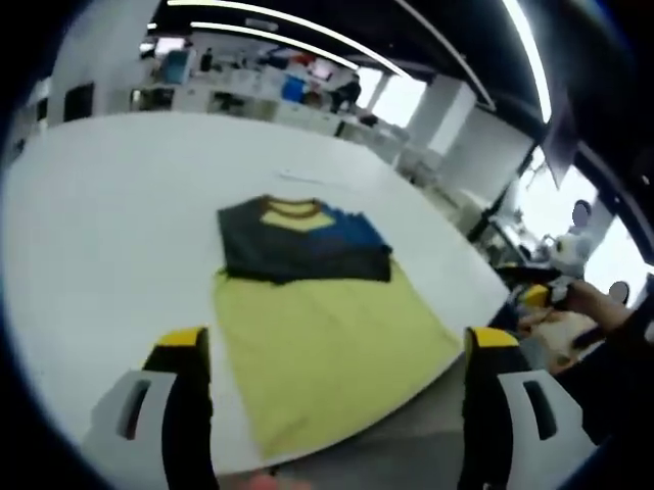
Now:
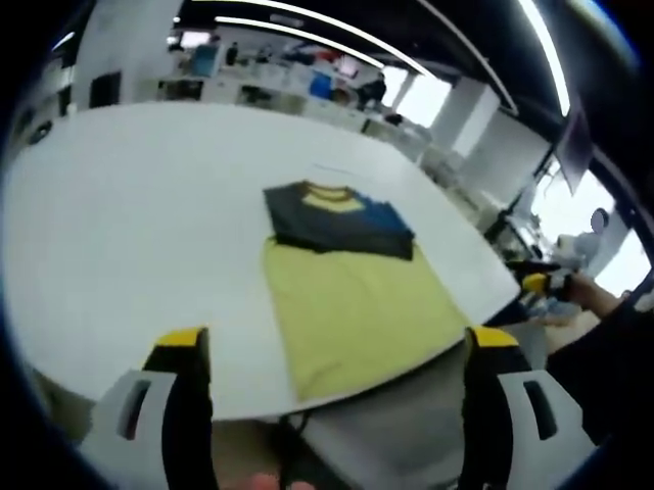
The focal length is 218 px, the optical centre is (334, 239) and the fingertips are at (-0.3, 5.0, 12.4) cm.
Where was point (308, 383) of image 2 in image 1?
[273, 437]
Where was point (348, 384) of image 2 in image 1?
[321, 435]
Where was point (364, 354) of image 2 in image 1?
[337, 401]
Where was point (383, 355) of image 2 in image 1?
[361, 399]
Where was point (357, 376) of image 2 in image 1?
[331, 425]
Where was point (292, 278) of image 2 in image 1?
[247, 319]
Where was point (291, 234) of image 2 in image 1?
[246, 264]
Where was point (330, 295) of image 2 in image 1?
[293, 336]
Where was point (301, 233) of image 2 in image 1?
[258, 262]
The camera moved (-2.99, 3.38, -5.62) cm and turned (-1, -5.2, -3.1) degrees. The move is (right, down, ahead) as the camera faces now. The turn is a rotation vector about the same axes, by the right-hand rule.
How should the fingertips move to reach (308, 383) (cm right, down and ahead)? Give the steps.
Same point in image 1: (273, 437)
Lens distortion: too large to triangulate
Depth: about 20.8 cm
Right of the camera: about -3.1 cm
Down from the camera: about 16.5 cm
Offset = (right, down, depth) - fingertips = (-3.1, 16.5, 20.8) - (-0.3, 5.0, 12.4) = (-2.8, 11.5, 8.4) cm
Between the fingers? no
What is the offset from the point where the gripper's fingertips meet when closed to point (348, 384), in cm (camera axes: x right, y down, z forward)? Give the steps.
Same point in image 1: (321, 435)
Lens distortion: too large to triangulate
Depth: about 22.5 cm
Right of the camera: about 1.7 cm
Down from the camera: about 17.9 cm
Offset = (right, down, depth) - fingertips = (1.7, 17.9, 22.5) - (-0.3, 5.0, 12.4) = (2.0, 12.9, 10.1) cm
Between the fingers? no
